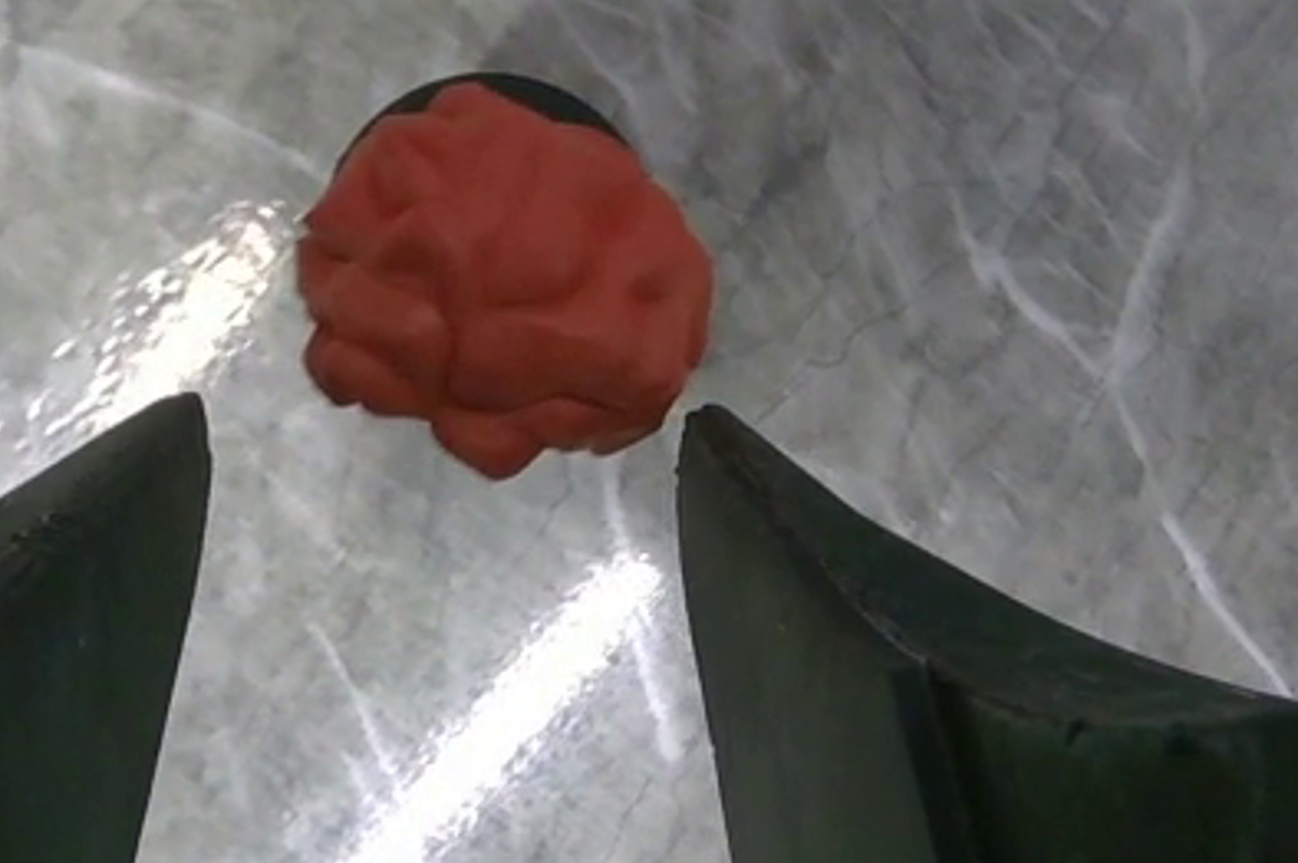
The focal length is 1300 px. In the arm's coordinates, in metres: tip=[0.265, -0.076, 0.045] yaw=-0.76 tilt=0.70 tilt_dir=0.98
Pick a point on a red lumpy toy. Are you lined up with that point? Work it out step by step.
Red lumpy toy: at (502, 275)
Going straight down, the gripper lands at: (480, 360)
Error right in the image ≈ 0.010 m
Error up in the image ≈ 0.022 m
Image right, in the arm's axes = (cos(yaw), sin(yaw)) = (cos(-0.76), sin(-0.76)) = (0.725, -0.689)
Image up, in the arm's axes = (-sin(yaw), cos(yaw)) = (0.689, 0.725)
Move = error right × image right + error up × image up = 0.010 × (0.725, -0.689) + 0.022 × (0.689, 0.725) = (0.022, 0.009) m
New position = tip + move = (0.265, -0.076) + (0.022, 0.009) = (0.287, -0.067) m
Distance to move = √(0.022² + 0.009²) = 0.024 m
Lined up (within 0.02 m)? 0.024 ≥ 0.02, so no
